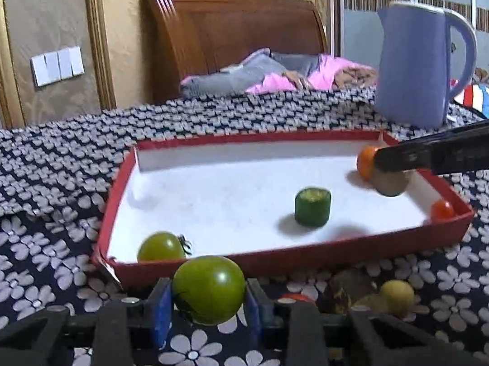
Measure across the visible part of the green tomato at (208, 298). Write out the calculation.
True span ≈ 3.0 cm
Edges: (208, 255), (208, 325)
Apparent span = 325 − 255 = 70 px
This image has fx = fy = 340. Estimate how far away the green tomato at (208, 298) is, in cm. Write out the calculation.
Distance = focal length × true span ÷ apparent span = 340 × 3.0 ÷ 70 = 14.6 cm
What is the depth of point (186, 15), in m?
1.204
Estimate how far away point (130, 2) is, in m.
1.063
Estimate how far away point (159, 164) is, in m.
0.382
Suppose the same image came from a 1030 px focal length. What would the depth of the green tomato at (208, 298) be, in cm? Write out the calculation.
Distance = focal length × true span ÷ apparent span = 1030 × 3.0 ÷ 70 = 44.1 cm
